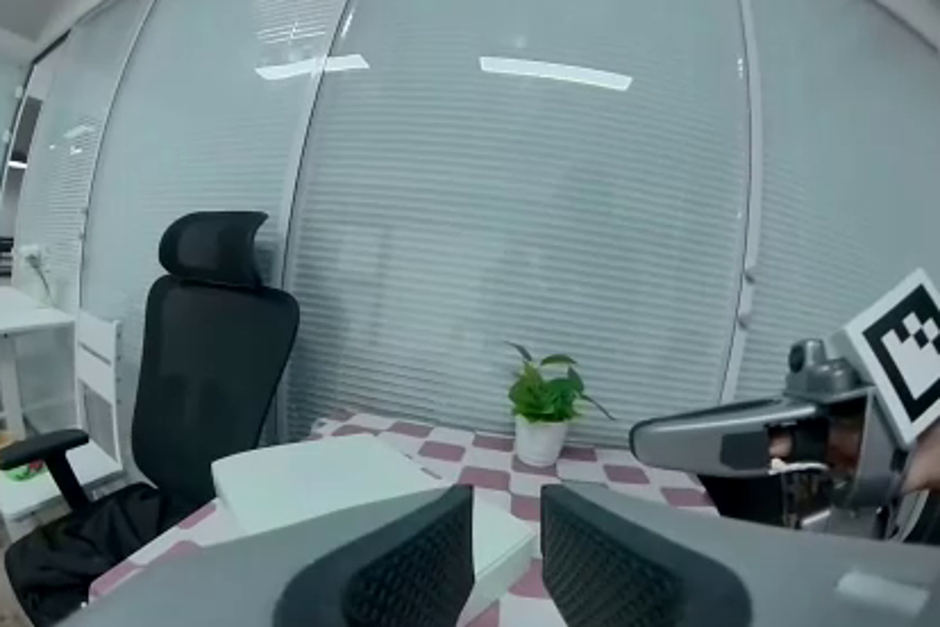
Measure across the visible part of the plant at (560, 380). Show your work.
True size ≈ 13.1 cm
Opposite edges: (560, 355), (560, 421)
Size in the image = 421 - 355 = 66 px
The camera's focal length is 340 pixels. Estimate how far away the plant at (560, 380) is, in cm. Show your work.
Distance from the camera = focal length · true size / size in the image = 340 · 13.1 / 66 = 67.5 cm
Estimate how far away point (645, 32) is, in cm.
67.0
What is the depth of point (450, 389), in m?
0.756
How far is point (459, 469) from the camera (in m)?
0.559
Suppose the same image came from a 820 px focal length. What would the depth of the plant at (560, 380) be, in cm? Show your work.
Distance from the camera = focal length · true size / size in the image = 820 · 13.1 / 66 = 162.8 cm
